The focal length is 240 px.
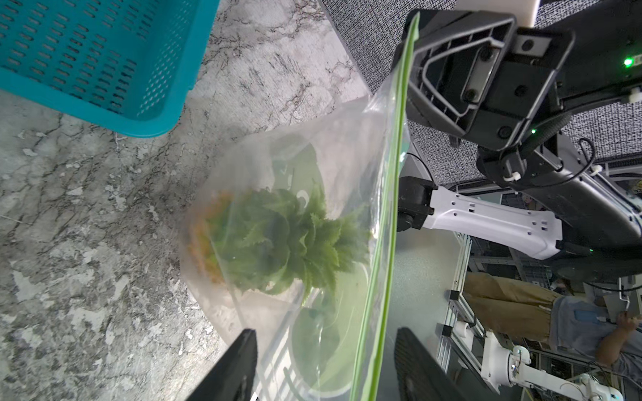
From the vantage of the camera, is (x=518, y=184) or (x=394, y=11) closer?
(x=518, y=184)

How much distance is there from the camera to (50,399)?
8.83 inches

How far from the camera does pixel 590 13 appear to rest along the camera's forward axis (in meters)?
0.162

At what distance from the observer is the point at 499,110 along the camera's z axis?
149 millimetres

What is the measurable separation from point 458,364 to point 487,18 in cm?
97.2

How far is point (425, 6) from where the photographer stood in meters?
0.494

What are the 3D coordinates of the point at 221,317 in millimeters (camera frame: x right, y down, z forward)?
(-133, 147, 324)

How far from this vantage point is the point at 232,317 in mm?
330

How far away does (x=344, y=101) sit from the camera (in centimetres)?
52.8

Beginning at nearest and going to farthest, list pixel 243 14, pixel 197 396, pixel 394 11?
pixel 197 396
pixel 243 14
pixel 394 11

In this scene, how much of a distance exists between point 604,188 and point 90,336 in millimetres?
570

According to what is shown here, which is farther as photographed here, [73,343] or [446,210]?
[446,210]

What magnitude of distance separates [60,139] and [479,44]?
368 mm

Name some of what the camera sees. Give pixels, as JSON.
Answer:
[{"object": "pineapple", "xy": [280, 240]}]

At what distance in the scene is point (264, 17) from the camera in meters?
0.414

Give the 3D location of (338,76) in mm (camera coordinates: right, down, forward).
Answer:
(39, -250, 525)

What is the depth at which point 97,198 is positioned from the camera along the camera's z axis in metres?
0.258

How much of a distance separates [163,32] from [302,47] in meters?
0.241
